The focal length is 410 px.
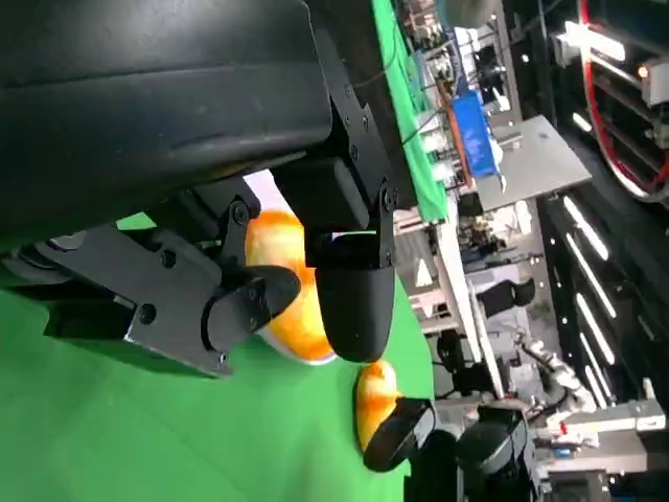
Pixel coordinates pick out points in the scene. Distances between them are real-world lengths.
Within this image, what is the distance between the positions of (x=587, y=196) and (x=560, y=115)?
4.004 feet

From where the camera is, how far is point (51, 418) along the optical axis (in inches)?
5.70

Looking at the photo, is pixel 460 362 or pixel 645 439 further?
pixel 645 439

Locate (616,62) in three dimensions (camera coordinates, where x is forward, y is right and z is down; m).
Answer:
(4.400, 2.986, -2.069)

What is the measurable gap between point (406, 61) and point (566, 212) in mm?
4900

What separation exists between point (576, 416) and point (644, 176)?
3498 mm

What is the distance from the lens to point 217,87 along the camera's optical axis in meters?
0.068

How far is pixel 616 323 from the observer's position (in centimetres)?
497.7

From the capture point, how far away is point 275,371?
0.946 ft

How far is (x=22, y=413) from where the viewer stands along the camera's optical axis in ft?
0.449

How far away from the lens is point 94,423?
15.8 centimetres

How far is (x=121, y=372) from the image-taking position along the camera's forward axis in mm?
175

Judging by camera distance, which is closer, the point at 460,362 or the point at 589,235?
the point at 460,362

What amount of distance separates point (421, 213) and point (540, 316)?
16.319 feet

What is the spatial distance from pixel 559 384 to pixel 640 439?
3659mm

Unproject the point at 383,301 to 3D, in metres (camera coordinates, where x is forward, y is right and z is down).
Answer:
(0.146, 0.015, 0.017)

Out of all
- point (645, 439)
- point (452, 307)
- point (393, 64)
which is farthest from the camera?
point (645, 439)

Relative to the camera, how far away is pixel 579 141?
5.519 metres

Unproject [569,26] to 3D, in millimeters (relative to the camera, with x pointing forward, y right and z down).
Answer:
(4963, 2794, -2770)

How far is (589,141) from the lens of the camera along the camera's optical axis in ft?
17.906

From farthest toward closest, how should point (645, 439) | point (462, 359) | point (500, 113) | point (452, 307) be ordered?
point (500, 113), point (645, 439), point (462, 359), point (452, 307)

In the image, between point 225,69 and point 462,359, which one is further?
point 462,359
